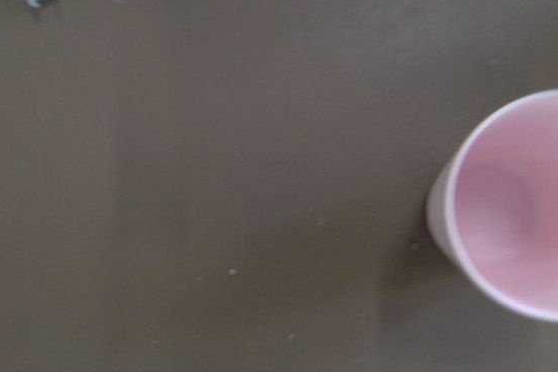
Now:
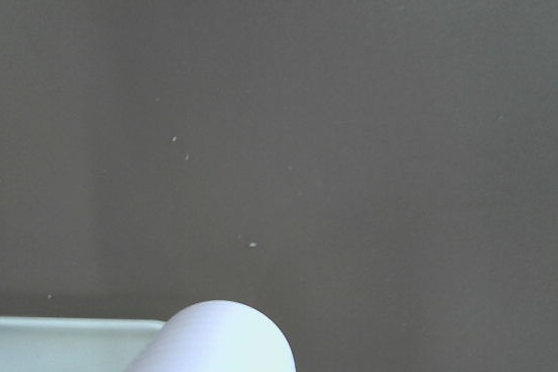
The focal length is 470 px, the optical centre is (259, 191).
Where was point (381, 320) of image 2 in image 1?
[75, 286]
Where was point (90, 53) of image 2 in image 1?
out of view
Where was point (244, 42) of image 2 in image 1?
[4, 70]
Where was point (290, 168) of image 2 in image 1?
[24, 165]
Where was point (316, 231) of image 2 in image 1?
[37, 214]
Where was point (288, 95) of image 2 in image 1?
[29, 111]
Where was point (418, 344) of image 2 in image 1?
[99, 306]
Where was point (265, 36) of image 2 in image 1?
[19, 67]
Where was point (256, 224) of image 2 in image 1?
out of view
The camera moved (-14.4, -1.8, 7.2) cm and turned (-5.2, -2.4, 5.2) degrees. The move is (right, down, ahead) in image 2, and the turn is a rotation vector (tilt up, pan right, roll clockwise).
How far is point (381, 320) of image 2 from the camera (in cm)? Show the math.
Match in image 1: (75, 286)
Lens distortion: small
Without the rotation = (75, 286) rotated by (5.2, 2.4, -5.2) degrees = (107, 256)
Shift in x = 107 - 381 = -274 px
Pixels from centre = 107 - 259 = -152 px
Depth = (focal length * move right - pixels from centre * move ahead) / shift = (470 * (-14.4) - (-152) * 7.2) / (-274) = (-6768 - (-1094.4)) / (-274) = -5673.6 / (-274) = 20.7 cm
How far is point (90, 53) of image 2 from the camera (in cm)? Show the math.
Match in image 1: out of view, so can't triangulate
Estimated depth ≈ 22.7 cm
